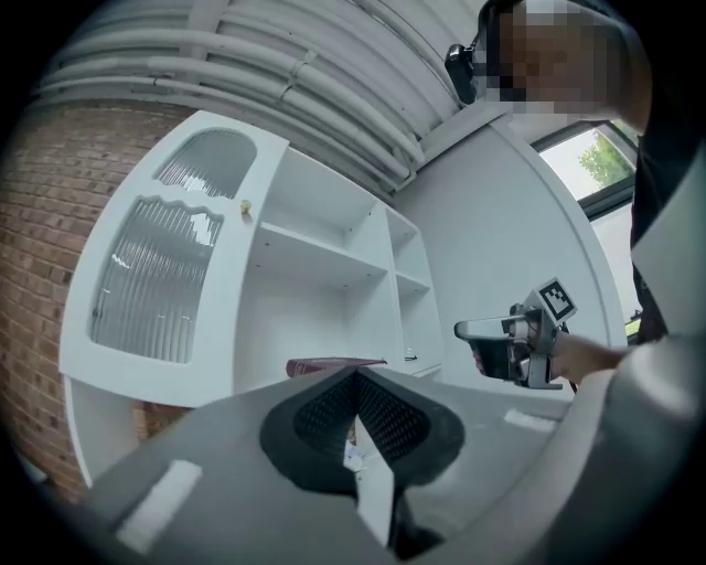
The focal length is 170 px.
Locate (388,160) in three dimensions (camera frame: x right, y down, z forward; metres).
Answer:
(0.234, -0.823, 0.960)

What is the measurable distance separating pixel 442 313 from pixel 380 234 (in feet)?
2.217

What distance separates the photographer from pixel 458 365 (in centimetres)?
79.6

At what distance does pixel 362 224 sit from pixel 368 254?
15.9 centimetres

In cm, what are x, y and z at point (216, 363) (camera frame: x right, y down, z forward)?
(-18.6, 11.0, 17.4)

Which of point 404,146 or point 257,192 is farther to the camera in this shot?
point 404,146

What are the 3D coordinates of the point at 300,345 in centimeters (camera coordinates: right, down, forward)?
(-17.0, 20.2, 49.7)

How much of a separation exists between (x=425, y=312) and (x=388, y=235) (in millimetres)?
364

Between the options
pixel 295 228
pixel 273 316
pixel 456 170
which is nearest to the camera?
pixel 273 316

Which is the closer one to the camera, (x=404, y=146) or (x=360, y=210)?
(x=360, y=210)

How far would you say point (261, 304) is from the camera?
0.463 m

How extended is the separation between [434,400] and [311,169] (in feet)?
2.037

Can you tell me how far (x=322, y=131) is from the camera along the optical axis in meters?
0.814

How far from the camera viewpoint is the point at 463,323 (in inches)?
8.63

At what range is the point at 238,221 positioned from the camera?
251 millimetres

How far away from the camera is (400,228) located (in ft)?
2.516

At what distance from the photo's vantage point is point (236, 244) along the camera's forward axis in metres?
0.239

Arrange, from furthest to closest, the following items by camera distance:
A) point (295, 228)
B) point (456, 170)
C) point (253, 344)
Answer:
point (456, 170) → point (295, 228) → point (253, 344)

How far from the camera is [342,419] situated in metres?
0.087

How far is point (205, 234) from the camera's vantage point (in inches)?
8.41

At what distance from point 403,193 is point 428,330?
3.997ft

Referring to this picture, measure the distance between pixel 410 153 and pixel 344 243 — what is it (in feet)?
2.656

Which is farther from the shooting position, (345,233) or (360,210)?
(345,233)
